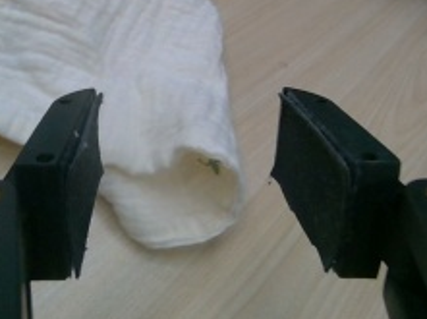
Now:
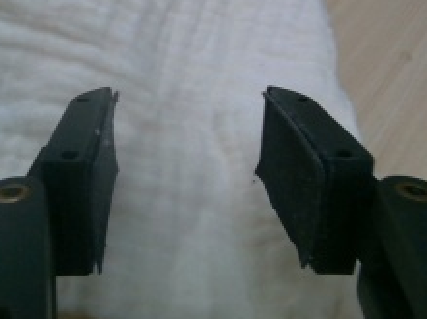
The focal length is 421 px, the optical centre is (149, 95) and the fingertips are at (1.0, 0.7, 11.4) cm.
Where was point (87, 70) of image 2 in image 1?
[63, 38]
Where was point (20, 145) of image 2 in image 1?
[18, 76]
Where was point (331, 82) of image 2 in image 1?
[214, 65]
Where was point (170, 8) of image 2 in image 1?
[117, 14]
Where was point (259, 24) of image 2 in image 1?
[175, 29]
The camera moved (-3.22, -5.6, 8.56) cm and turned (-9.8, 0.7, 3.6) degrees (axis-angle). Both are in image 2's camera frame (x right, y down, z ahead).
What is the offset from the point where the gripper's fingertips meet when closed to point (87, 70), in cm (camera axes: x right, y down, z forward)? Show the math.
Same point in image 1: (63, 38)
Lens distortion: small
Without the rotation = (63, 38) rotated by (9.8, -0.7, -3.6) degrees = (48, -32)
Parallax in y = -32 - 70 = -102 px
Pixels from centre = -32 - 95 = -127 px
Depth = (focal length * move down - pixels from centre * move ahead) / parallax = (421 * (-5.6) - (-127) * 8.56) / (-102) = (-2357.6 - (-1087.12)) / (-102) = -1270.48 / (-102) = 12.5 cm
Right of the camera = (x - centre x) * depth / focal length = (87 - 149) * 12.5 / 421 = -1.8 cm
Down from the camera = (y - centre y) * depth / focal length = (70 - 95) * 12.5 / 421 = -0.7 cm
Offset = (right, down, depth) - fingertips = (-1.8, -0.7, 12.5) - (1.0, 0.7, 11.4) = (-2.8, -1.4, 1.1) cm
Would the fingertips close on that exact spot? no
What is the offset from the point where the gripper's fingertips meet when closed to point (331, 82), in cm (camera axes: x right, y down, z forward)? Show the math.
Same point in image 1: (214, 65)
Lens distortion: small
Without the rotation = (214, 65) rotated by (9.8, -0.7, -3.6) degrees = (206, -13)
Parallax in x = 206 - 331 = -125 px
Pixels from centre = 206 - 149 = 57 px
Depth = (focal length * move right - pixels from centre * move ahead) / parallax = (421 * (-3.22) - 57 * 8.56) / (-125) = (-1355.62 - 487.92) / (-125) = -1843.54 / (-125) = 14.7 cm
Right of the camera = (x - centre x) * depth / focal length = (331 - 149) * 14.7 / 421 = 6.4 cm
Down from the camera = (y - centre y) * depth / focal length = (82 - 95) * 14.7 / 421 = -0.5 cm
Offset = (right, down, depth) - fingertips = (6.4, -0.5, 14.7) - (1.0, 0.7, 11.4) = (5.4, -1.2, 3.3) cm
Would the fingertips close on that exact spot? no
